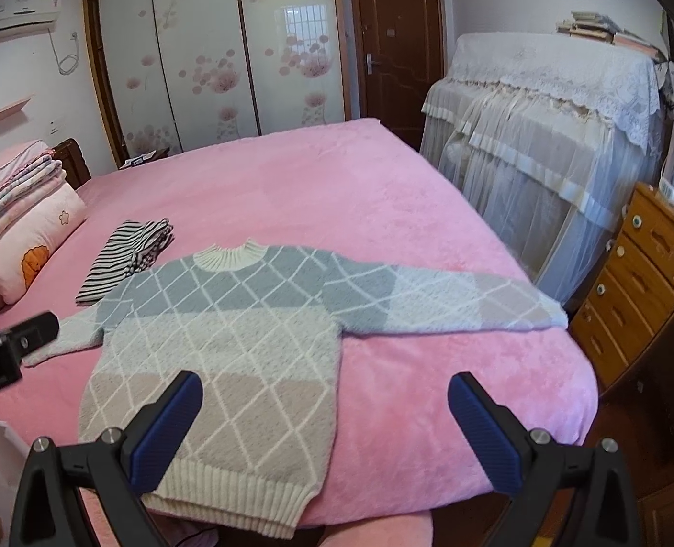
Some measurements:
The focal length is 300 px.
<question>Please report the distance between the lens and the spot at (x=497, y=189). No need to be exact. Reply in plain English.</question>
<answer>About 1172 millimeters.</answer>
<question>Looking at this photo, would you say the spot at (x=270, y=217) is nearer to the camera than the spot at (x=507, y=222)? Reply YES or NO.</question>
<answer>YES</answer>
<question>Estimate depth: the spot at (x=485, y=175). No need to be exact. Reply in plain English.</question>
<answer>The camera is 1231 millimeters from the spot at (x=485, y=175).</answer>
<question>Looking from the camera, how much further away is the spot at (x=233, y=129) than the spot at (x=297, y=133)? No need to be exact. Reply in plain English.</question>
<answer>The spot at (x=233, y=129) is farther by 612 millimeters.</answer>
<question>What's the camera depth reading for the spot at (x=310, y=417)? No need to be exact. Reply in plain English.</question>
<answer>Approximately 333 millimeters.</answer>
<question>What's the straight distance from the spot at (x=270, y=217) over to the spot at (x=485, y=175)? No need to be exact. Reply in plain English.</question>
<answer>1071 millimeters or so.</answer>
